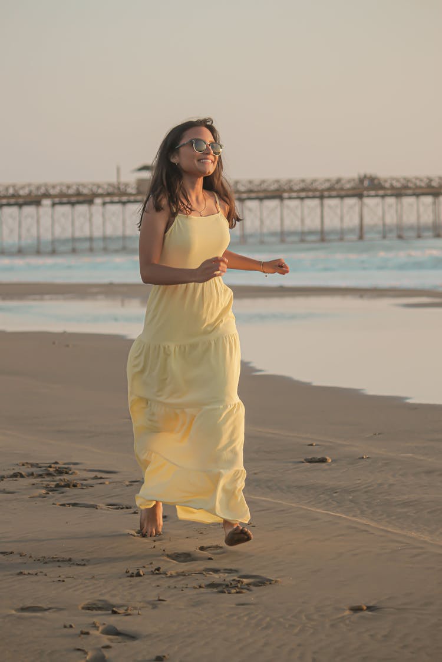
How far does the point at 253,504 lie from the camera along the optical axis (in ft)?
27.8

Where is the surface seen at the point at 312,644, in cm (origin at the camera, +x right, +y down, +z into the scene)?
(26, 89, 533)

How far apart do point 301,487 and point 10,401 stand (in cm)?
563

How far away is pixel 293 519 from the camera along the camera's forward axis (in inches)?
314

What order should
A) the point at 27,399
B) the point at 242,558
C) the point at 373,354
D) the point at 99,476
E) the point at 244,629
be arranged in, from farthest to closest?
the point at 373,354
the point at 27,399
the point at 99,476
the point at 242,558
the point at 244,629

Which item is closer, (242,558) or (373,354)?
(242,558)

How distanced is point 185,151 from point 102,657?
2.95 metres

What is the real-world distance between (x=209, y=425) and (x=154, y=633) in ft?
6.10

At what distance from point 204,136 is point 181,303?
701 millimetres

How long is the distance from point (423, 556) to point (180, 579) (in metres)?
0.94

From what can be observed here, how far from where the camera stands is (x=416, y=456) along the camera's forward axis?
10.2 m

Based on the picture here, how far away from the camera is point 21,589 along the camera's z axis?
243 inches

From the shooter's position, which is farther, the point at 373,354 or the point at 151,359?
the point at 373,354

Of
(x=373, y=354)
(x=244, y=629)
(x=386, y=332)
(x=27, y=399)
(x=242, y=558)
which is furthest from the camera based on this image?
(x=386, y=332)

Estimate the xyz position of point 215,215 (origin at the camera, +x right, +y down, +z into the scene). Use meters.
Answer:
(-0.02, -0.47, 7.66)

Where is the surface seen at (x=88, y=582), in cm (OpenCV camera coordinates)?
(-45, 86, 641)

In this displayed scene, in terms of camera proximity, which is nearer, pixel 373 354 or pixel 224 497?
pixel 224 497

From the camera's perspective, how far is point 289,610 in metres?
5.84

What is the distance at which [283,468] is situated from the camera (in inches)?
386

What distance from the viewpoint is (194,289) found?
7.51 metres

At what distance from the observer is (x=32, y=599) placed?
6013mm

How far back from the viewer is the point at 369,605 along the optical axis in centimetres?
591

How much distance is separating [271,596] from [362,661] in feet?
3.38
